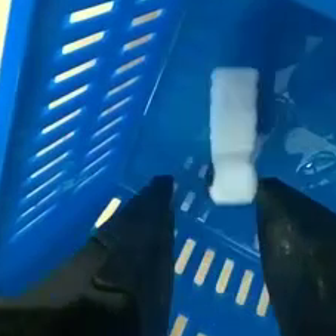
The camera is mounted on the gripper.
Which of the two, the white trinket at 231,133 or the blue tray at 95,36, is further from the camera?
That's the white trinket.
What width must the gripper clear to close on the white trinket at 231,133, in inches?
The white trinket at 231,133: about 0.5 in.
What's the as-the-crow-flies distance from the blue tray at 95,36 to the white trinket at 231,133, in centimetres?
Just about 4.5 cm.
